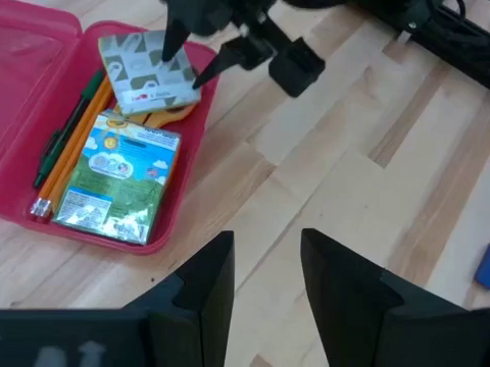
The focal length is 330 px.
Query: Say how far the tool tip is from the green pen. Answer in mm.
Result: Roughly 259 millimetres.
